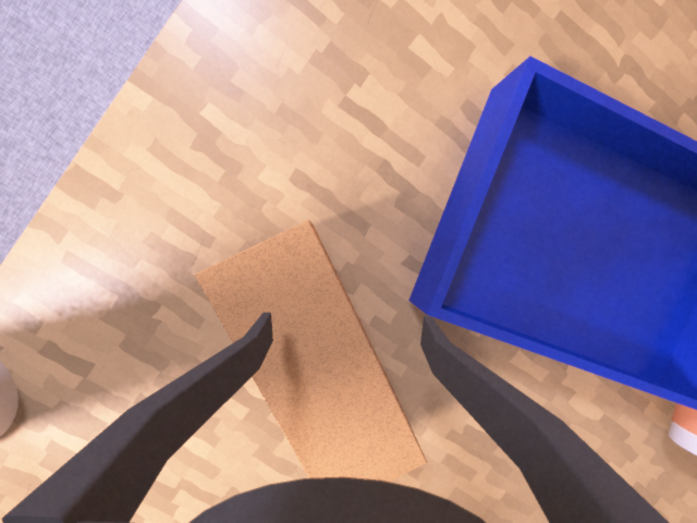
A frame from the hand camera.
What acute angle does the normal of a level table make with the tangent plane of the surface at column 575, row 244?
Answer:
90 deg
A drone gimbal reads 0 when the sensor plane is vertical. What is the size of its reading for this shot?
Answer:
82 deg
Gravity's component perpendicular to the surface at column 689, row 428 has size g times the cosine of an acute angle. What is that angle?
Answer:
88 deg
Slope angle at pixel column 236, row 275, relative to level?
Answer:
0 deg
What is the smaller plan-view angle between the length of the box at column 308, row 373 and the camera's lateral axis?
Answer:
65 deg
